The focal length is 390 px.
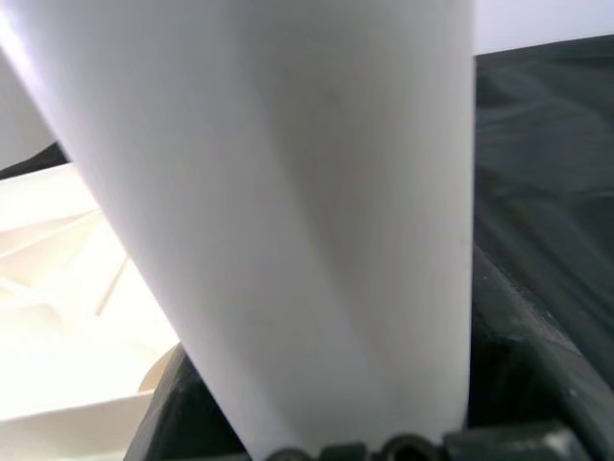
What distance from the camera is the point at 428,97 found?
0.052 m

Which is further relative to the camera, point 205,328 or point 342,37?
point 205,328

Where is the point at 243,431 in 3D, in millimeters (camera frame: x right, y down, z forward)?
(-11, 35, 66)

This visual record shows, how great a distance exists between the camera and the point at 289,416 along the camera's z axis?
0.064 m

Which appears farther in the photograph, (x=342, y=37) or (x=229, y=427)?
(x=229, y=427)

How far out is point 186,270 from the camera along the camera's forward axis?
61 millimetres

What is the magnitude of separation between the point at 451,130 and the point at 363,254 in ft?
0.073

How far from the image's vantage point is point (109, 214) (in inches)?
2.43

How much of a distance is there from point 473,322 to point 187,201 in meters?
0.050

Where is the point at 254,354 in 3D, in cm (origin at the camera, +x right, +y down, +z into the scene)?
(-0.9, 2.2, 6.6)

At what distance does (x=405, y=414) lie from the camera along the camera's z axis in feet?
0.205

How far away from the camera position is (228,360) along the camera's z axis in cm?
6.7

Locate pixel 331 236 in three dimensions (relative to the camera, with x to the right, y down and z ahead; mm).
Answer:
(3, 2, 56)

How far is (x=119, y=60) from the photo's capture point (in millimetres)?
46

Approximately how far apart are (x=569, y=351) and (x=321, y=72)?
0.188ft

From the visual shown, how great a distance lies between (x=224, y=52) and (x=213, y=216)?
22mm

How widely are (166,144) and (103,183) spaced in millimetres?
14

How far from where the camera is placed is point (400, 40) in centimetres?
4.7

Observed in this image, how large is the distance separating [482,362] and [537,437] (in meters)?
0.012

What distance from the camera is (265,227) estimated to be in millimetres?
56
